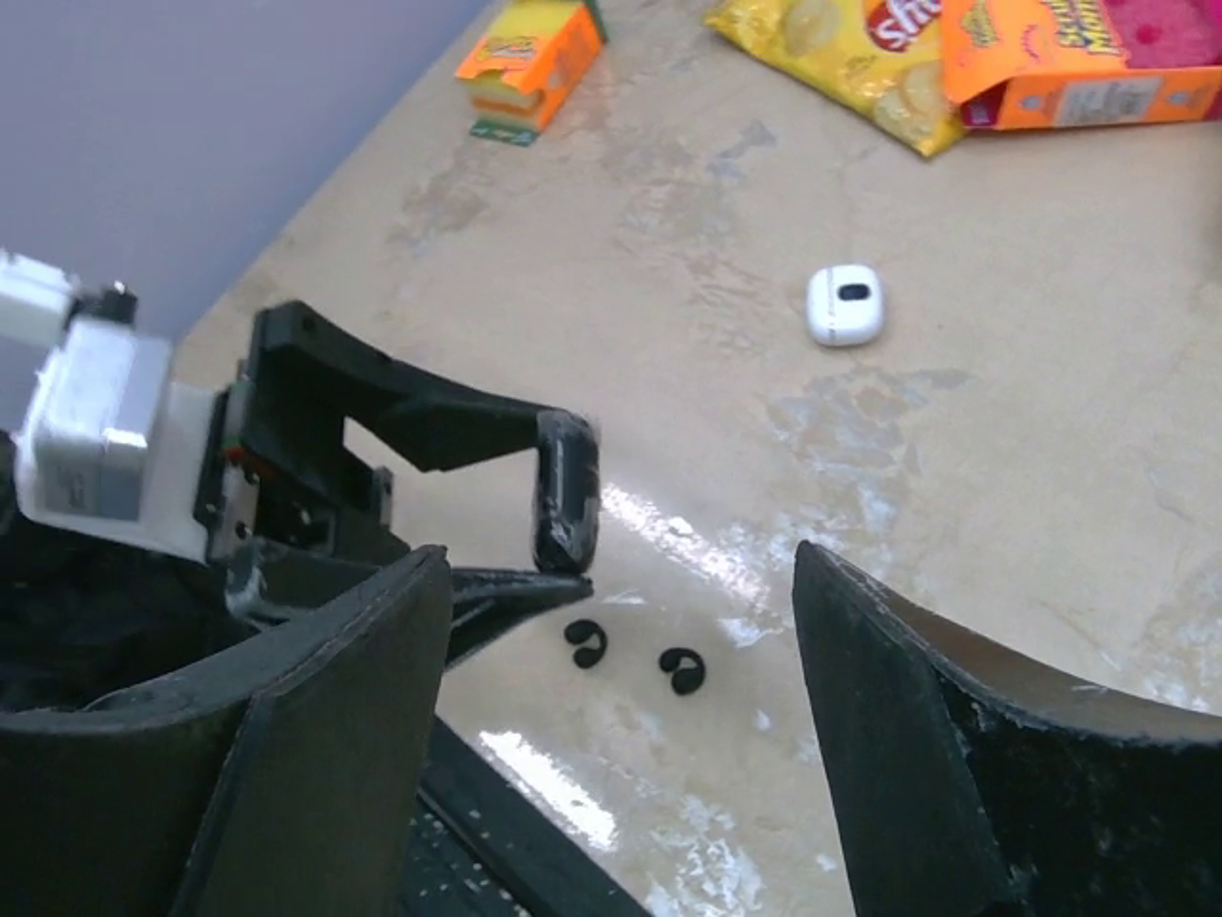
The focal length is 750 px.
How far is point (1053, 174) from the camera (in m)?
0.470
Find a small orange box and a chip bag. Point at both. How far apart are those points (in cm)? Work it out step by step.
Small orange box: at (541, 46), depth: about 59.7 cm
Chip bag: at (867, 52), depth: about 52.9 cm
Gap in the image plane: about 24.3 cm
Depth gap = 59.7 - 52.9 = 6.8 cm
Distance = sqrt(gap in the image plane^2 + depth gap^2) = sqrt(24.3^2 + 6.8^2) = 25.2 cm
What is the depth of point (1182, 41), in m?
0.432
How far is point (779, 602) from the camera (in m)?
0.410
